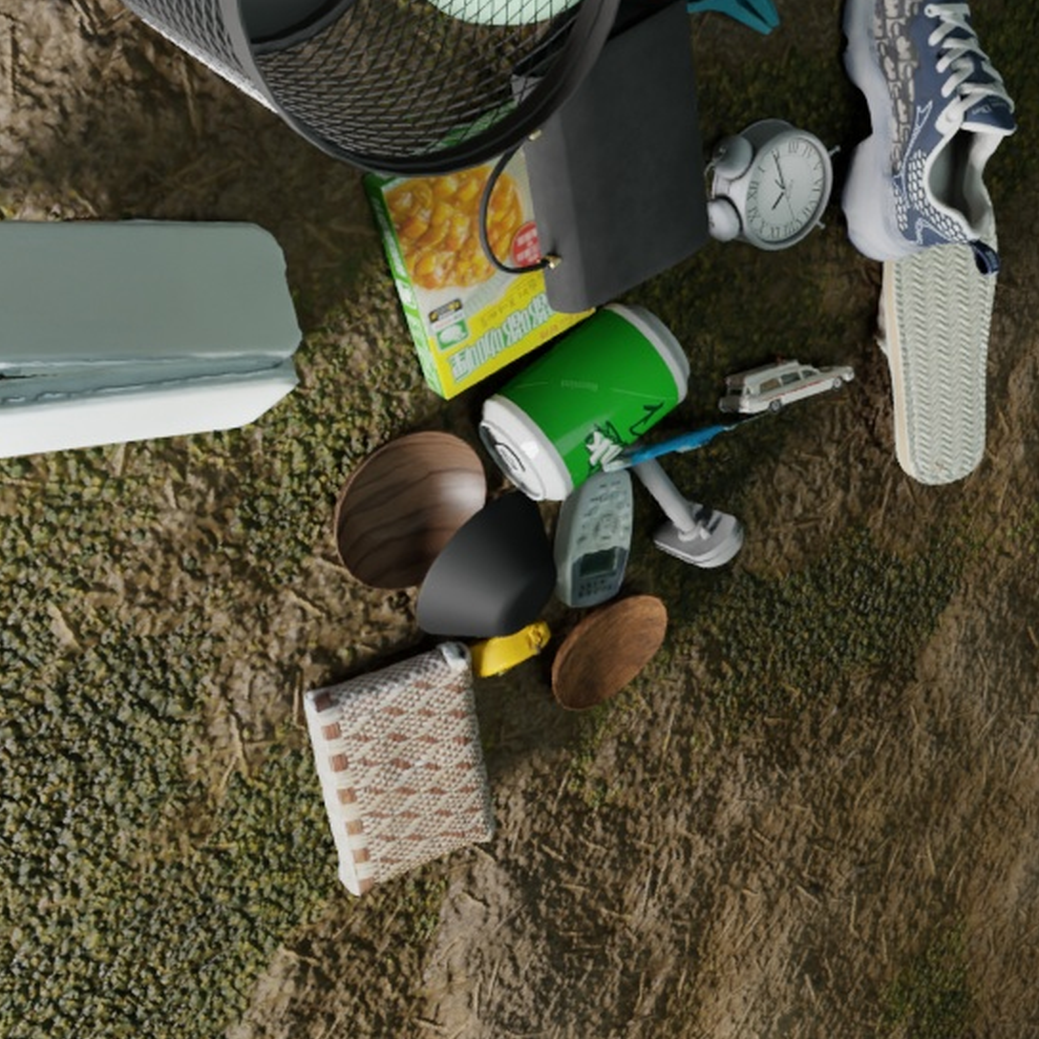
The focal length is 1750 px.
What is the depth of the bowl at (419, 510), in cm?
120.2
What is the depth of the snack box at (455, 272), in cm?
116.8
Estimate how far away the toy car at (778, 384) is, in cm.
139.0
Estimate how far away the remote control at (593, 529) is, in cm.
132.8
